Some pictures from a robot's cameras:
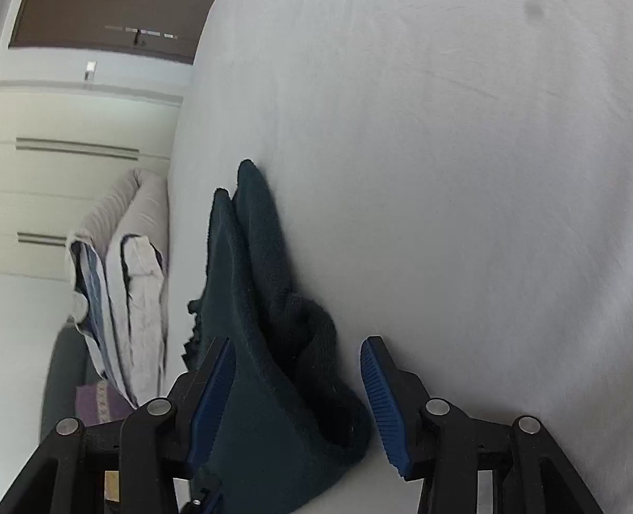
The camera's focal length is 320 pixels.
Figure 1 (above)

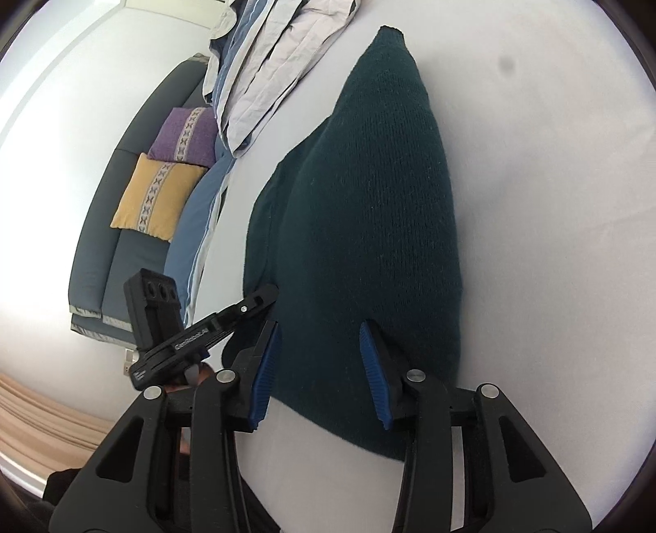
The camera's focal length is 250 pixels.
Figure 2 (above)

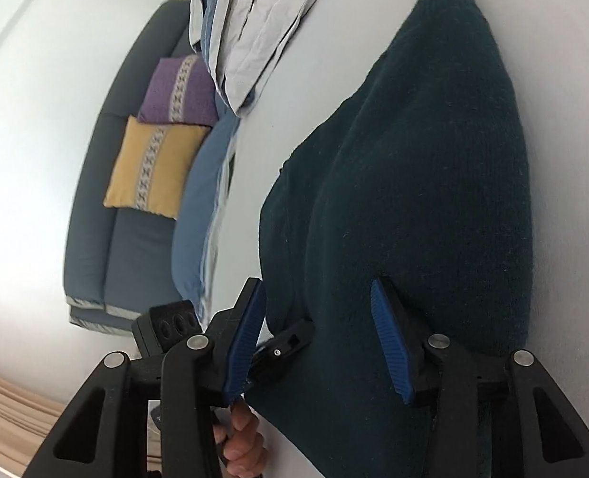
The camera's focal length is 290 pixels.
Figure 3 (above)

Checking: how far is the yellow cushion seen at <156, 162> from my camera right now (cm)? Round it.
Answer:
about 121 cm
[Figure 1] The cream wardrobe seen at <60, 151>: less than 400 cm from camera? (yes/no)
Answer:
yes
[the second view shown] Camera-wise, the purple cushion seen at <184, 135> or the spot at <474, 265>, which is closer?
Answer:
the spot at <474, 265>
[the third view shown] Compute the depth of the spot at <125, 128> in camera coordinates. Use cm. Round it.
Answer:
about 133 cm
